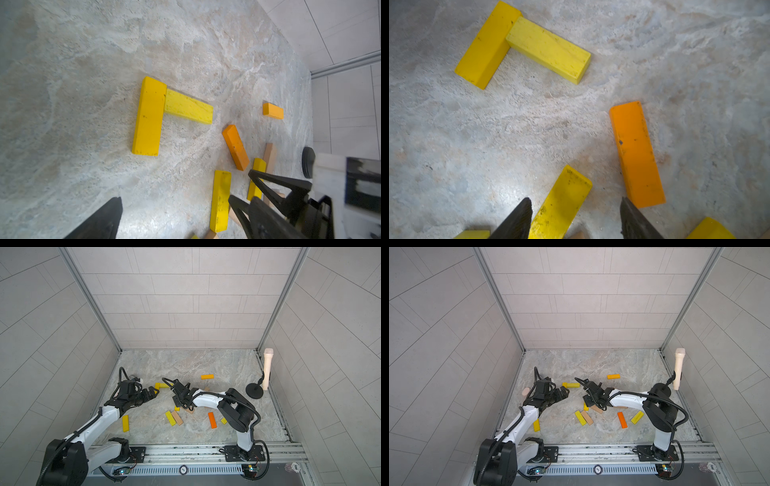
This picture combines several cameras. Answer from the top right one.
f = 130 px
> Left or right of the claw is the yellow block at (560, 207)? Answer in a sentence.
Relative to my fingers, the yellow block at (560, 207) is on my left.
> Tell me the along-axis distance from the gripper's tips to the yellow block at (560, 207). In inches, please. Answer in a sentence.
In the gripper's forward direction, the gap from the tips to the yellow block at (560, 207) measures 0.6 in.
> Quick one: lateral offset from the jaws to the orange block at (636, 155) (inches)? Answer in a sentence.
Seen from the wrist camera, the orange block at (636, 155) is offset from the fingertips by 2.2 in to the right.
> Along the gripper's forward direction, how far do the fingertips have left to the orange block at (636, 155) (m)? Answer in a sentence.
Looking down the gripper's axis, the fingertips are behind the orange block at (636, 155) by 0.036 m.
